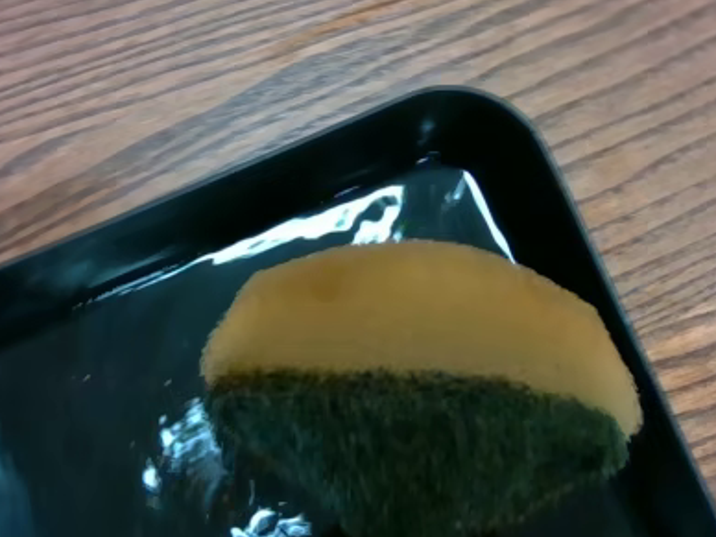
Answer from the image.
Measured in 3D, the distance from the spot at pixel [691, 202] to the spot at pixel [279, 83] is 13.8 cm.
Measured in 3D, the distance from the spot at pixel [126, 497] to the spot at pixel [412, 179] is 12.3 cm.
Measured in 3D, the distance from the spot at pixel [194, 525] to the spot at pixel [35, 475] is 4.6 cm.
The spot at pixel [194, 525] sits 17.2 cm from the camera.
Relative to the camera, the spot at pixel [691, 202] sits at a depth of 18.8 cm.
The spot at pixel [126, 497] appears at a camera distance of 17.2 cm.
The depth of the spot at pixel [279, 83] is 19.2 cm.
The spot at pixel [412, 179] sits 18.1 cm from the camera.
